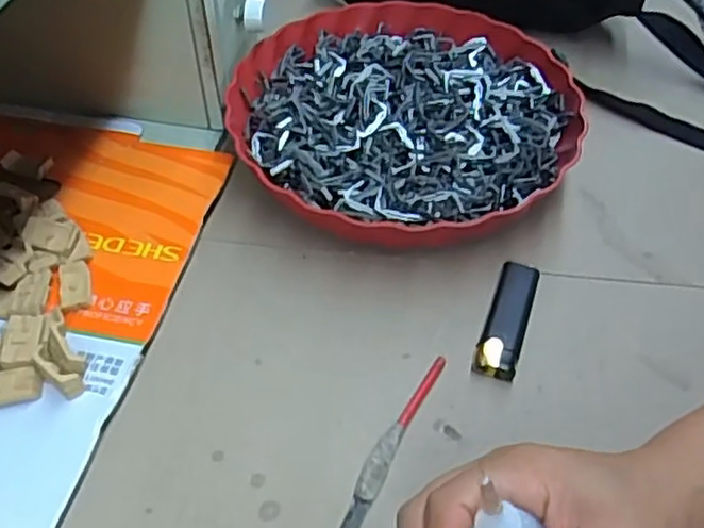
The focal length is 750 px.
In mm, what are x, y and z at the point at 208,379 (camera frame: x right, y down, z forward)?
(-79, 63, 426)

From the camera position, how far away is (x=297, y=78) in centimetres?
55.5

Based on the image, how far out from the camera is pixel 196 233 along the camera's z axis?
477 millimetres

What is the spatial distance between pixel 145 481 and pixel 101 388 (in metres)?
0.057

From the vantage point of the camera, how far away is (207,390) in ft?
1.386

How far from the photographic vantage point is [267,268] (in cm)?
48.5

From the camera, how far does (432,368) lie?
1.408ft

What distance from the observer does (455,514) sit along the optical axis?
27.3cm

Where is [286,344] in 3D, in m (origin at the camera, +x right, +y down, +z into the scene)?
(-0.038, 0.047, 0.448)

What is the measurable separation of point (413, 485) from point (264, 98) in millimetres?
304

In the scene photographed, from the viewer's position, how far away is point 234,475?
15.55 inches

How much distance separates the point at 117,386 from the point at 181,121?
226 mm

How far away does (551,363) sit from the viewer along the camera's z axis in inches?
16.95

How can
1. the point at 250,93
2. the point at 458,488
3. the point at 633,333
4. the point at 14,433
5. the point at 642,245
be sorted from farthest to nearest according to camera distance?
the point at 250,93 > the point at 642,245 > the point at 633,333 > the point at 14,433 > the point at 458,488

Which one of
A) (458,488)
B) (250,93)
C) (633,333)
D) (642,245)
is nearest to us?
(458,488)

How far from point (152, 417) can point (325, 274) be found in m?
0.138

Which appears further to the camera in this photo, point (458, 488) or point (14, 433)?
point (14, 433)

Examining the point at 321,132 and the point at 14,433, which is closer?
the point at 14,433

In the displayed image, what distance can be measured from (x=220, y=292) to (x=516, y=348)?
0.595ft

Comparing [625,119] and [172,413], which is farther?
[625,119]

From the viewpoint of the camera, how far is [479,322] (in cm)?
44.9

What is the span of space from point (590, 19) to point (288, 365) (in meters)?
0.425

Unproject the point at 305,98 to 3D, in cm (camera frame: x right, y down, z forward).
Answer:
(-3.4, -12.1, 53.9)
